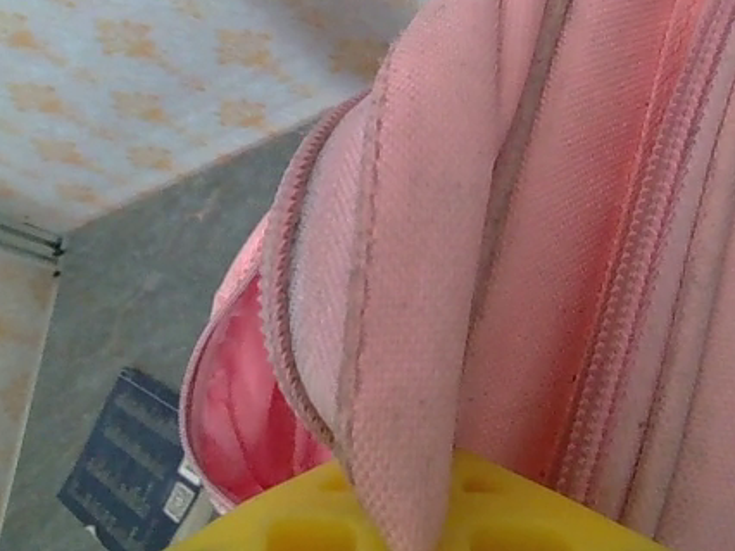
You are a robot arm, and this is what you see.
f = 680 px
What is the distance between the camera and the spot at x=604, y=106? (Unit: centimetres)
Roughly 9.9 centimetres

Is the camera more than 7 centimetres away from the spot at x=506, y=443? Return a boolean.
True

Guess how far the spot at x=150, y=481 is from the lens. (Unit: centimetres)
Roughly 58.9 centimetres

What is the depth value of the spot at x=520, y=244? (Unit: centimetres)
Roughly 9.4 centimetres

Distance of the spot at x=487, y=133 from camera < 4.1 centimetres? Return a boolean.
False

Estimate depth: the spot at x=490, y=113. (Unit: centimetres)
Roughly 7.8 centimetres

